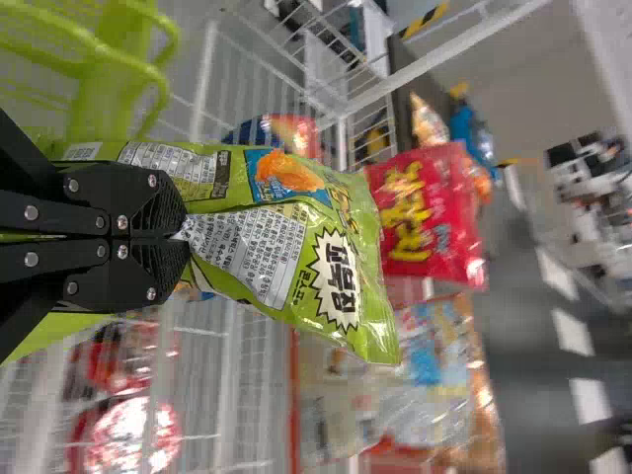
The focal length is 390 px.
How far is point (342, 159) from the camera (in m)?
0.619
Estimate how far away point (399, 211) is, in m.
0.419
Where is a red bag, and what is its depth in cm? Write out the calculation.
Position in the image: (422, 190)
Opposite edges: (414, 150), (437, 278)
Apparent size = sqrt((437 - 414)^2 + (278 - 150)^2) = 130 px
Real size: about 15.4 cm
Distance from the camera = focal length * real size / apparent size = 390 * 15.4 / 130 = 46.2 cm
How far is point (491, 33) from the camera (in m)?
0.499
